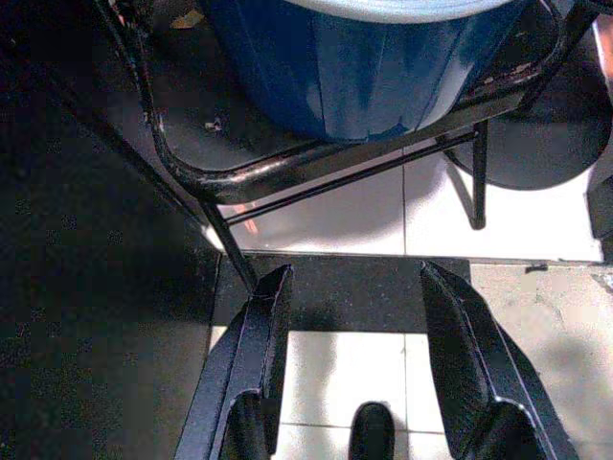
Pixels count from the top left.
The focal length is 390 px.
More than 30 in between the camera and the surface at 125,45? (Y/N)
N.

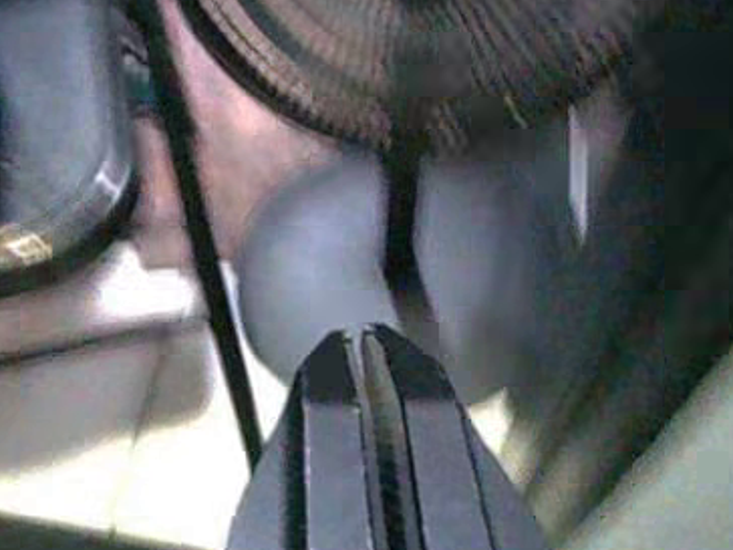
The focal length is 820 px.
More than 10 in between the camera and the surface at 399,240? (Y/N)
Y.

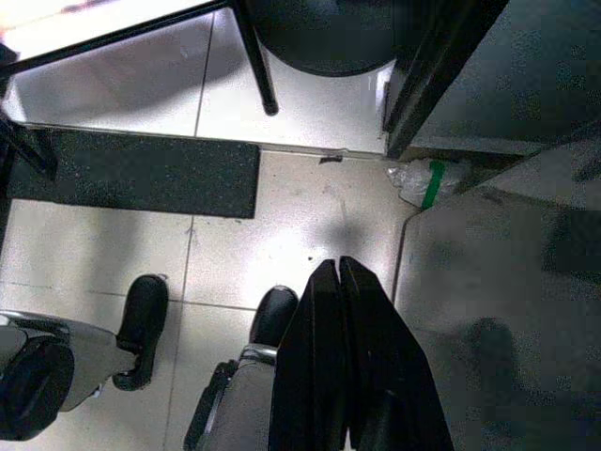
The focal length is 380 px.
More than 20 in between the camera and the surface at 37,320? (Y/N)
N.

